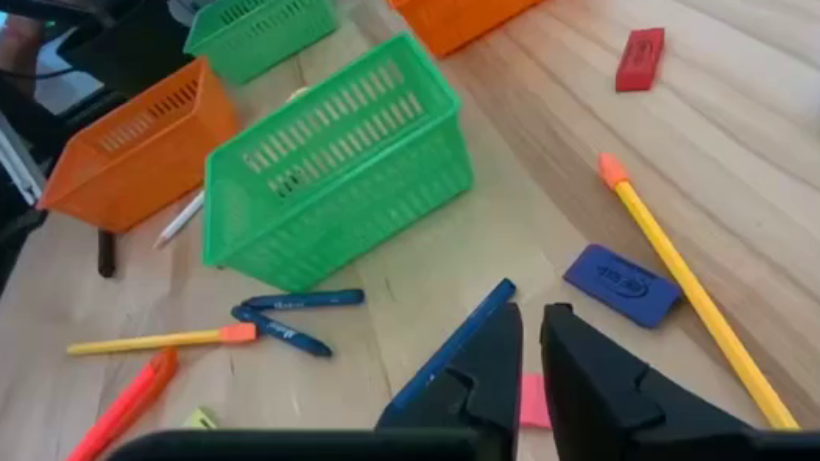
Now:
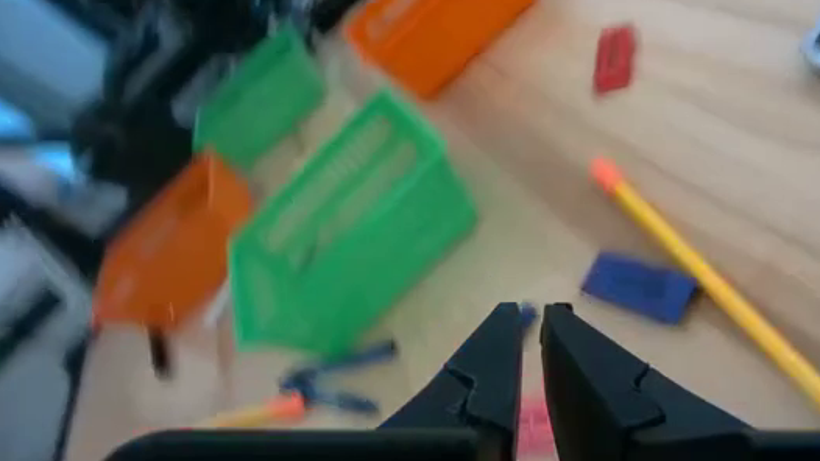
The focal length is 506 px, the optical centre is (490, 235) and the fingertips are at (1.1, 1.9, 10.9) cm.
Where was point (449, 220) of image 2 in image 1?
[445, 180]
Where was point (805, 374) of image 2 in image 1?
[767, 399]
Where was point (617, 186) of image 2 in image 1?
[620, 186]
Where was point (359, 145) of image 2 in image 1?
[362, 87]
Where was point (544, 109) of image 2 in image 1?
[559, 95]
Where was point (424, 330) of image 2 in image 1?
[396, 285]
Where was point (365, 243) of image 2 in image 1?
[356, 183]
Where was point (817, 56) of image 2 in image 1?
out of view
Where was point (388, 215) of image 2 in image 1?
[386, 160]
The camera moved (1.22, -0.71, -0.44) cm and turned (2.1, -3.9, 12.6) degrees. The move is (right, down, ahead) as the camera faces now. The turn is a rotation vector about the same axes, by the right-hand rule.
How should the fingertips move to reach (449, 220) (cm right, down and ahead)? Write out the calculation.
In image 1: (445, 180)
Lens distortion: small
Corrected for the turn = (445, 180) rotated by (-2.1, 3.9, -12.6) degrees = (471, 206)
Parallax in x = 471 − 449 = 22 px
Pixels from centre = 471 − 490 = -19 px
Depth = (focal length × move right − pixels from centre × move ahead) ÷ parallax = (506 × 1.22 − (-19) × (-0.44)) ÷ 22 = (617.32 − 8.36) ÷ 22 = 608.96 ÷ 22 = 27.7 cm
Right of the camera = (x − centre x) × depth ÷ focal length = (449 − 490) × 27.7 ÷ 506 = -2.2 cm
Down from the camera = (y − centre y) × depth ÷ focal length = (220 − 235) × 27.7 ÷ 506 = -0.8 cm
From the fingertips = (right, down, depth) − fingertips = (-2.2, -0.8, 27.7) − (1.1, 1.9, 10.9) = (-3.3, -2.7, 16.8) cm
Would the fingertips close on that exact spot? no
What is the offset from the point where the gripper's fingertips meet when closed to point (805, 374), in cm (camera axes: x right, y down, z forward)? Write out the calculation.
In image 1: (767, 399)
Lens distortion: small
Corrected for the turn = (767, 399) rotated by (-2.1, 3.9, -12.6) degrees = (850, 355)
Parallax in x = 850 − 805 = 45 px
Pixels from centre = 850 − 490 = 360 px
Depth = (focal length × move right − pixels from centre × move ahead) ÷ parallax = (506 × 1.22 − 360 × (-0.44)) ÷ 45 = (617.32 − (-158.4)) ÷ 45 = 775.72 ÷ 45 = 17.2 cm
Right of the camera = (x − centre x) × depth ÷ focal length = (805 − 490) × 17.2 ÷ 506 = 10.7 cm
Down from the camera = (y − centre y) × depth ÷ focal length = (374 − 235) × 17.2 ÷ 506 = 4.7 cm
From the fingertips = (right, down, depth) − fingertips = (10.7, 4.7, 17.2) − (1.1, 1.9, 10.9) = (9.6, 2.8, 6.3) cm
Would the fingertips close on that exact spot? no
